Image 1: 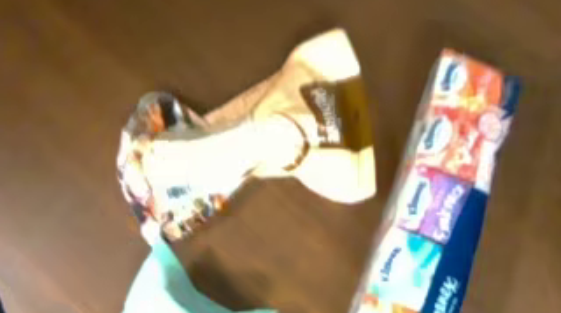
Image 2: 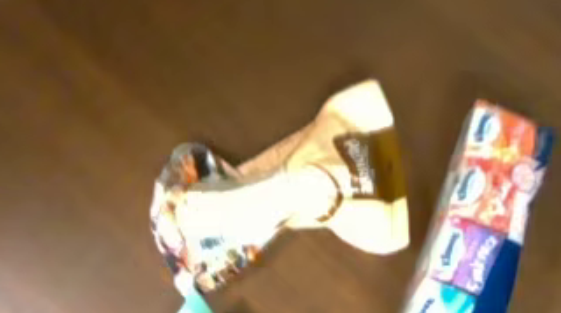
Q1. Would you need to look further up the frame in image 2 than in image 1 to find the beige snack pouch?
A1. no

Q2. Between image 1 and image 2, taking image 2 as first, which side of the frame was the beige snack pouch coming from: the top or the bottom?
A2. the bottom

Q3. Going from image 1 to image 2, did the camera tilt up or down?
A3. up

